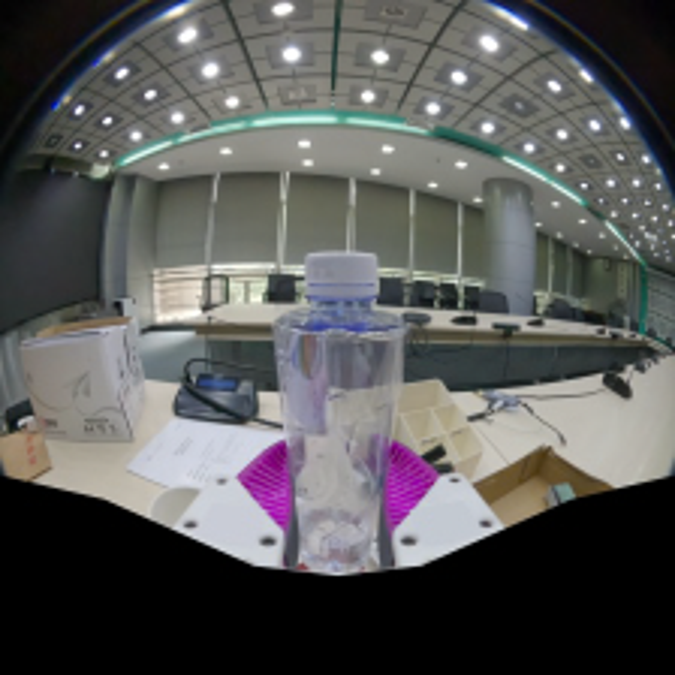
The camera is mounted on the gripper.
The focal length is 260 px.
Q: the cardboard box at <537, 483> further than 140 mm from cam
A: yes
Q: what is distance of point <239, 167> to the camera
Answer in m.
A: 3.85 m.
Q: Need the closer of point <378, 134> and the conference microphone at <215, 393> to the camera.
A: The nearer one is the conference microphone at <215, 393>.
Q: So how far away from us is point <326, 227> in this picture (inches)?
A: It's about 192 in away.
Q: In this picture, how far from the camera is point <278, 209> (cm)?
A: The camera is 456 cm from point <278, 209>.
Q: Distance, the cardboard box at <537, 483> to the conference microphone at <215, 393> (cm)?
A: Best guess: 68 cm.
